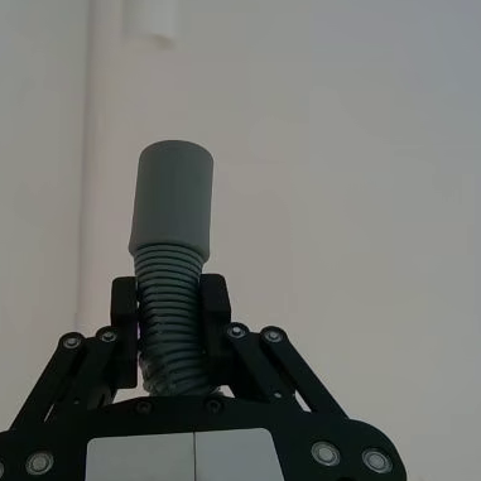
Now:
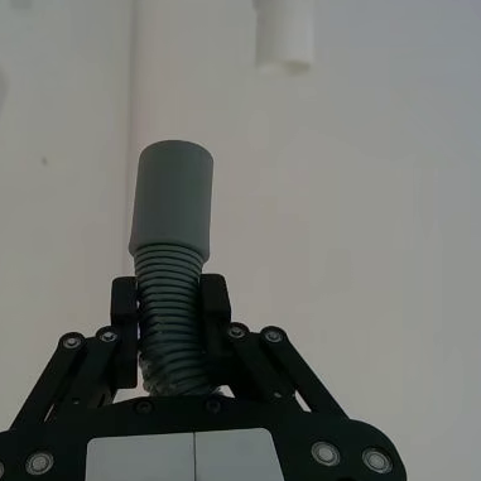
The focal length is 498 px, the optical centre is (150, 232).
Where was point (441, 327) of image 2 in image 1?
[384, 305]
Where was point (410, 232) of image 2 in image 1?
[356, 212]
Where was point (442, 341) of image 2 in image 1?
[384, 319]
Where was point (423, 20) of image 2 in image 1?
out of view
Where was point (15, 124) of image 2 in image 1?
out of view
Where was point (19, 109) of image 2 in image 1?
out of view
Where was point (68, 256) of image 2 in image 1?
[4, 234]
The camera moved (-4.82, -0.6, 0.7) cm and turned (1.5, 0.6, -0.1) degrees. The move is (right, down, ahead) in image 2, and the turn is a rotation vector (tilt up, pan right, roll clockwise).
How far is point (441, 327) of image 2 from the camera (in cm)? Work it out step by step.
In image 1: (384, 305)
Lens distortion: small
With the camera's turn undone = (384, 305) rotated by (-1.5, -0.6, 0.1) degrees = (378, 318)
Shift in x = 378 - 441 = -63 px
Pixels from centre = 378 - 150 = 228 px
Depth = (focal length * move right - pixels from centre * move ahead) / shift = (498 * (-4.82) - 228 * 0.7) / (-63) = (-2400.36 - 159.6) / (-63) = -2559.96 / (-63) = 40.6 cm
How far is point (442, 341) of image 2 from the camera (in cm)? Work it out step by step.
In image 1: (384, 319)
Lens distortion: small
With the camera's turn undone = (384, 319) rotated by (-1.5, -0.6, 0.1) degrees = (379, 332)
Shift in x = 379 - 442 = -63 px
Pixels from centre = 379 - 150 = 229 px
Depth = (focal length * move right - pixels from centre * move ahead) / shift = (498 * (-4.82) - 229 * 0.7) / (-63) = (-2400.36 - 160.3) / (-63) = -2560.66 / (-63) = 40.6 cm
